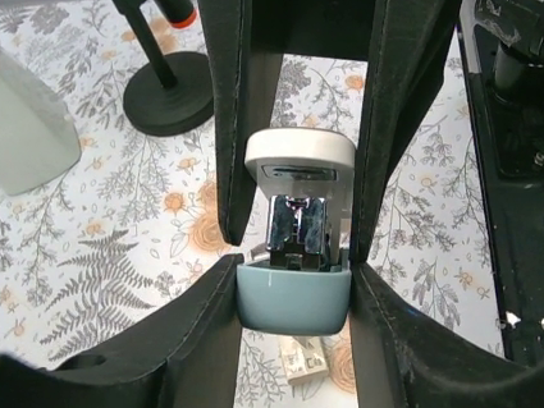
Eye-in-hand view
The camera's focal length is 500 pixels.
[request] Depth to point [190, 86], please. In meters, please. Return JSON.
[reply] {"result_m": 0.540}
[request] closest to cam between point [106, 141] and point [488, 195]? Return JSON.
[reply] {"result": "point [488, 195]"}
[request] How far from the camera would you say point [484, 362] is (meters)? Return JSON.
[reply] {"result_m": 0.072}
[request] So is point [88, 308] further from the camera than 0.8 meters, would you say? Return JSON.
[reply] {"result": false}
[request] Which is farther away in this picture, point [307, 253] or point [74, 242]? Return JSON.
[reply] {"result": "point [74, 242]"}
